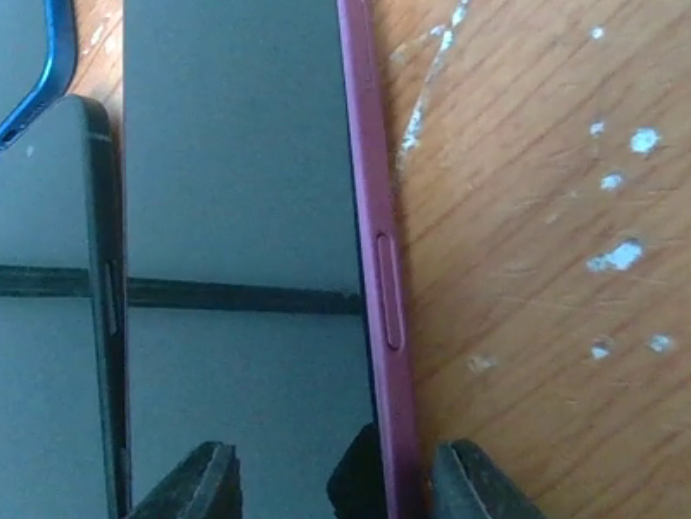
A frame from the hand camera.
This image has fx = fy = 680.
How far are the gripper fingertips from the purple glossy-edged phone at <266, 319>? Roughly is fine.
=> 0.03 m.
